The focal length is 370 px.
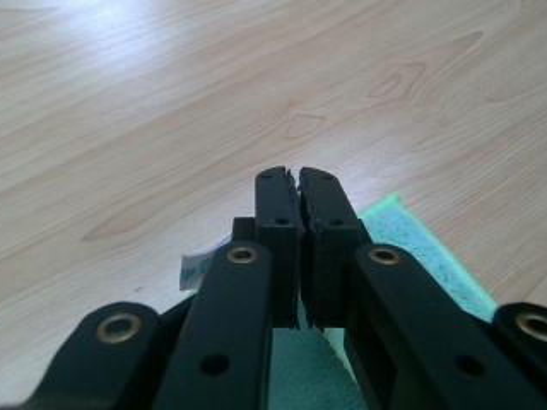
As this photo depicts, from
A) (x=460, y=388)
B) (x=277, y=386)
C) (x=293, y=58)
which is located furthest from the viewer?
(x=293, y=58)

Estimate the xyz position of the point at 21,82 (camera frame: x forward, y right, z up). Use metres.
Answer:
(0.216, -0.150, 0.073)

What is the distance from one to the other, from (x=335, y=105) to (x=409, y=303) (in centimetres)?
19.6

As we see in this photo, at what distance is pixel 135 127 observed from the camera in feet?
0.699

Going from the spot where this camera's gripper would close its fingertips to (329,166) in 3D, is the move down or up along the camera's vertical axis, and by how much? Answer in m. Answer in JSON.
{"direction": "up", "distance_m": 0.029}

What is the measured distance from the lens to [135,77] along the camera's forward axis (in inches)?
9.02

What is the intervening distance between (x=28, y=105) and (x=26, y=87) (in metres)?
0.013

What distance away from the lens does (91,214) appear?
0.612ft

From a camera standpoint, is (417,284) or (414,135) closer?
(417,284)

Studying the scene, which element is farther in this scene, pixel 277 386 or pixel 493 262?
pixel 493 262

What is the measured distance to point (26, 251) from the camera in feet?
0.570

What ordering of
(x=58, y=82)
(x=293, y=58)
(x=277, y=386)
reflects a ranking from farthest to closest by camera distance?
1. (x=293, y=58)
2. (x=58, y=82)
3. (x=277, y=386)

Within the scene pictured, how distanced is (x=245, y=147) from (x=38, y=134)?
116 millimetres

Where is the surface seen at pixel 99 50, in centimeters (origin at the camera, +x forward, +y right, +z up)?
(23.5, -11.2, 10.0)

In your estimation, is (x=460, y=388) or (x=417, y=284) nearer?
(x=460, y=388)

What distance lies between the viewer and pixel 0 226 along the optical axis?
177 mm

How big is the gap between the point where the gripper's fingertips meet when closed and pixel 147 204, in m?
0.110

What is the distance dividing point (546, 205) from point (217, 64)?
22.5cm

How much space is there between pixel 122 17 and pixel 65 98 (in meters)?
0.077

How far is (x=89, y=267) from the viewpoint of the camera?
0.175 meters

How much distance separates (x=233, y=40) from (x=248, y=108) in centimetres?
6.1

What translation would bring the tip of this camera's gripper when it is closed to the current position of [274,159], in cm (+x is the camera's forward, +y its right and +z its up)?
(10.3, -0.8, 3.3)

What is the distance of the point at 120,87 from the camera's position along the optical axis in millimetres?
224

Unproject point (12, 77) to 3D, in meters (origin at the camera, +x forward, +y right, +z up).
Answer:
(0.217, -0.156, 0.076)

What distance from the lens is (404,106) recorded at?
9.79 inches

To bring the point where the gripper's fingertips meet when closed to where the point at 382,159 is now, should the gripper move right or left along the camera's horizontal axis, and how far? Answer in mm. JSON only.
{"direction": "right", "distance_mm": 58}

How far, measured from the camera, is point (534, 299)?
0.200m
